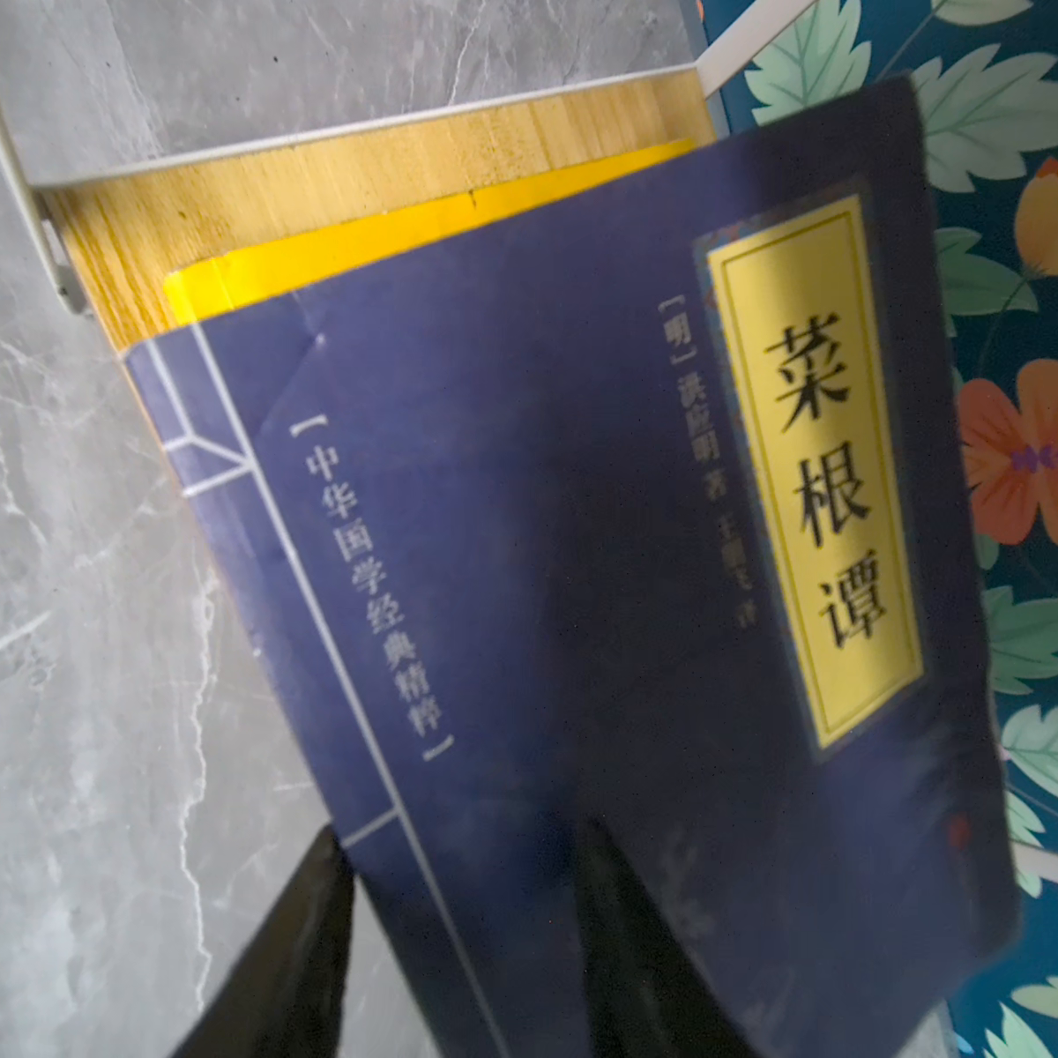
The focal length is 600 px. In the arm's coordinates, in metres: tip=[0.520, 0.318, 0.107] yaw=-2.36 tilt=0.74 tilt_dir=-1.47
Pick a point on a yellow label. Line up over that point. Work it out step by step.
Yellow label: at (815, 473)
Going straight down, the gripper lands at: (453, 851)
Error right in the image ≈ 0.061 m
Error up in the image ≈ 0.057 m
Image right, in the arm's axes = (cos(yaw), sin(yaw)) = (cos(-2.36), sin(-2.36)) = (-0.710, -0.704)
Image up, in the arm's axes = (-sin(yaw), cos(yaw)) = (0.704, -0.710)
Move = error right × image right + error up × image up = 0.061 × (-0.710, -0.704) + 0.057 × (0.704, -0.710) = (-0.003, -0.083) m
New position = tip + move = (0.520, 0.318) + (-0.003, -0.083) = (0.517, 0.235) m
Length of the move = √((-0.003)² + (-0.083)²) = 0.083 m
Already lined up (within 0.02 m)? 0.083 ≥ 0.02, so no
